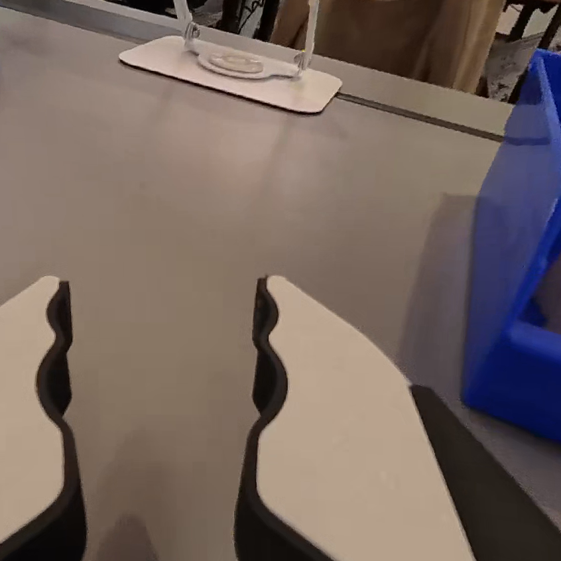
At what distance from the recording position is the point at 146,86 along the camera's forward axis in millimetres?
519

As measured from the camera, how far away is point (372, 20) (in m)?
1.754

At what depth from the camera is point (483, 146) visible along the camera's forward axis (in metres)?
0.591

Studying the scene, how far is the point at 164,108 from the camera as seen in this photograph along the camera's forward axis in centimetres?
47.8

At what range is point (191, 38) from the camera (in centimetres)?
63.7
